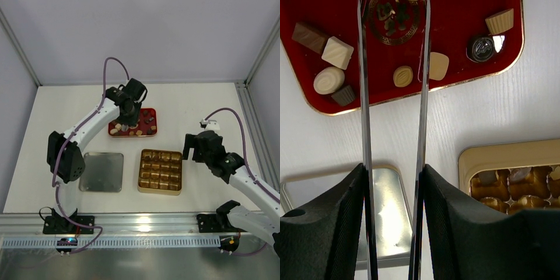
> which way to nudge the arm for the red tray at (456, 23), left or right
A: right
B: left
A
> Question for the scene: gripper goes 9 cm ahead in its facing direction — is the red tray at (456, 23) still beyond it?
A: No
B: Yes
B
